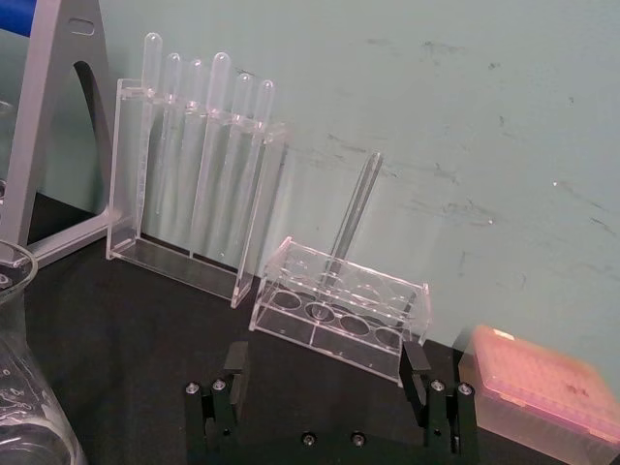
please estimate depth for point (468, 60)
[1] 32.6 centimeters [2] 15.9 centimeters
1
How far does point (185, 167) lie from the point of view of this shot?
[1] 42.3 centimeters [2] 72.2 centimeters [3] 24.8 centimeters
1
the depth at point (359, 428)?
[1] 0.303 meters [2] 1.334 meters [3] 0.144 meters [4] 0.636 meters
1
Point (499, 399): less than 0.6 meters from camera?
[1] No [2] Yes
2
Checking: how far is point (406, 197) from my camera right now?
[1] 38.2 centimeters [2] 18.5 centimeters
1
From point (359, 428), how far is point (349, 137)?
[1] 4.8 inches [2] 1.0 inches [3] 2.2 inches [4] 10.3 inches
4
